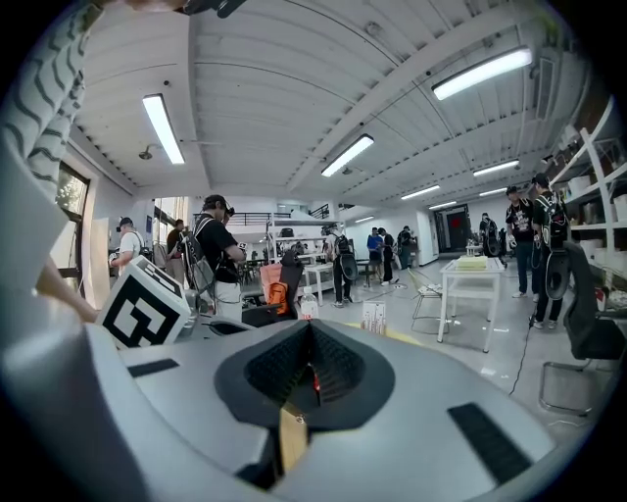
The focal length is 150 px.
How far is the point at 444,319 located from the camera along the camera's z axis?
3.582 feet

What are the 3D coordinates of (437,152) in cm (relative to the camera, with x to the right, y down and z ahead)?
(261.2, -201.9, 223.3)

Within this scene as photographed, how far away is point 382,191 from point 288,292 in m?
4.544

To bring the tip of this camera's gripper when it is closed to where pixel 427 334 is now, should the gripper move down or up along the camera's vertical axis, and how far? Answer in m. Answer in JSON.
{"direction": "down", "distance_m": 0.939}

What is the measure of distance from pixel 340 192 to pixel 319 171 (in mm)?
1516

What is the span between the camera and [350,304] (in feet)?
8.795

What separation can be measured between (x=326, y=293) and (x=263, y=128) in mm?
3492

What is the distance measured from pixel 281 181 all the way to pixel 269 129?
166.4 centimetres

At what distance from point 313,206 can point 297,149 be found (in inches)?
101.42

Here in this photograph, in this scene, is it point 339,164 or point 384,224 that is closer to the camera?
point 339,164

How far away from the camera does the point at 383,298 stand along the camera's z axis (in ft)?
8.948

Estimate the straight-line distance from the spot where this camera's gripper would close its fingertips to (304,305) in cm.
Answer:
46.2

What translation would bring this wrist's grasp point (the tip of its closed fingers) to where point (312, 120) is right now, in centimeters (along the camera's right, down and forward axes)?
(-1.3, -183.5, 156.9)

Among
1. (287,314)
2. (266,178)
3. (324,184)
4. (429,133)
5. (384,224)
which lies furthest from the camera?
(384,224)

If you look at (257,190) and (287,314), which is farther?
(257,190)

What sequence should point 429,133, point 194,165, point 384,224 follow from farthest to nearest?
point 384,224 > point 194,165 > point 429,133

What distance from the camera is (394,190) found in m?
4.423

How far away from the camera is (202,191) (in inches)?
109.09

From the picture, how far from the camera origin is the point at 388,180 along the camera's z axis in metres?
3.718

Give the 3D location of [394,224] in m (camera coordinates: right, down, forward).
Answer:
(2.812, -0.840, 4.728)

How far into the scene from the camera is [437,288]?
1403mm

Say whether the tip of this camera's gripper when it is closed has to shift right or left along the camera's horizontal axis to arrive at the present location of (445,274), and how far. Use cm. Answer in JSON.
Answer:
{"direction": "right", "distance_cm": 124.5}

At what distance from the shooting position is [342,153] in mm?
2052

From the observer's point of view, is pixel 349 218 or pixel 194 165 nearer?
pixel 194 165

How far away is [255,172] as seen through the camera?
2.826 meters

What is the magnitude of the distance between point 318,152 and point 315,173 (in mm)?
881

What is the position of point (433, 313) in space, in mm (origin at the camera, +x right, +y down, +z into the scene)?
(1760, 956, 1710)
